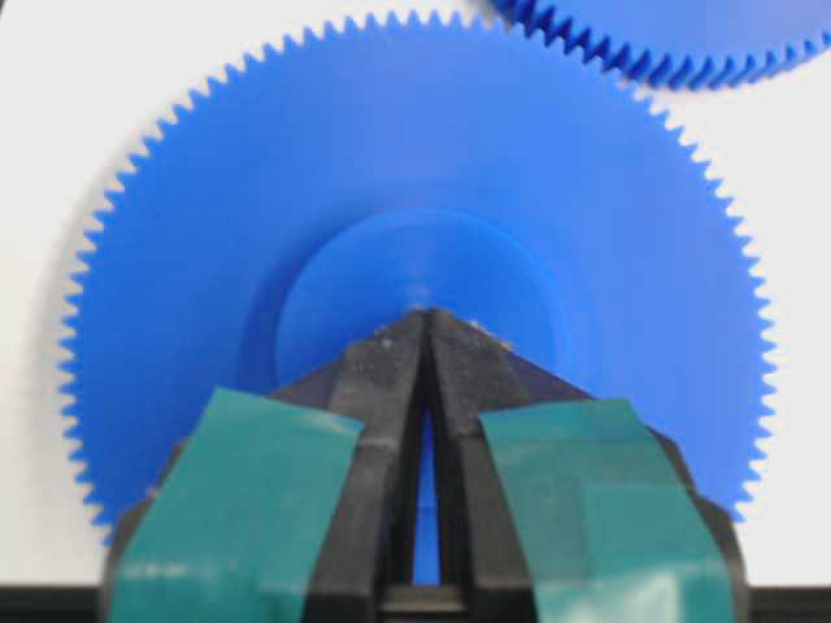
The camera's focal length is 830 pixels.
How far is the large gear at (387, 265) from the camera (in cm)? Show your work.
Actual size: about 13.5 cm
Edges: (76, 274), (745, 255)
Size in the image = sqrt((745 - 76)^2 + (274 - 255)^2) = 669 px
Distance from the camera = focal length * actual size / size in the image = 830 * 13.5 / 669 = 16.7 cm
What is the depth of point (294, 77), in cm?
16.7
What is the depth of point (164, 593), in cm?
6.3
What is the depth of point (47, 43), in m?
0.173
